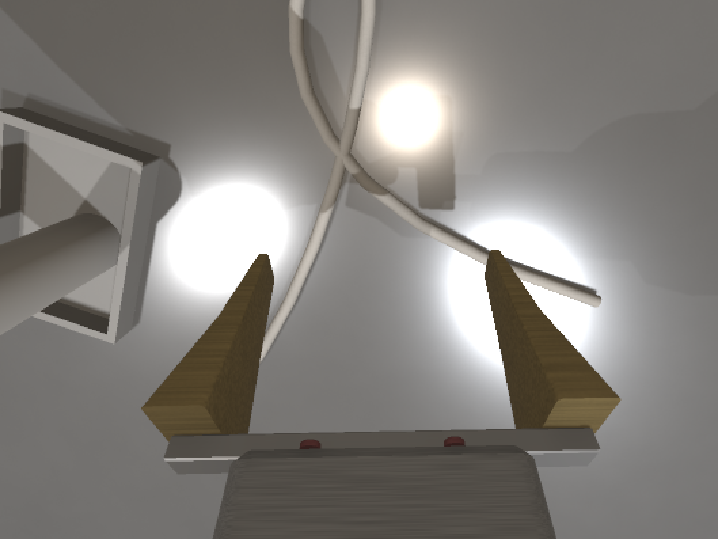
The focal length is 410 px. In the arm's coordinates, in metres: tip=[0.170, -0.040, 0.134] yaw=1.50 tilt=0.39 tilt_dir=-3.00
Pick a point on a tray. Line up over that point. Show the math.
Tray: at (72, 189)
Going straight down, the gripper lands at: (386, 227)
Error right in the picture ≈ -0.152 m
Error up in the picture ≈ 0.018 m
Picture right, in the arm's axes = (cos(yaw), sin(yaw)) = (cos(1.50), sin(1.50)) = (0.071, 0.997)
Picture up, in the arm's axes = (-sin(yaw), cos(yaw)) = (-0.997, 0.071)
Move = error right × picture right + error up × picture up = -0.152 × (0.071, 0.997) + 0.018 × (-0.997, 0.071) = (-0.029, -0.150) m
New position = tip + move = (0.170, -0.040) + (-0.029, -0.150) = (0.141, -0.190) m
Length of the move = √((-0.029)² + (-0.150)²) = 0.153 m
Already lined up (within 0.02 m)? 0.153 ≥ 0.02, so no
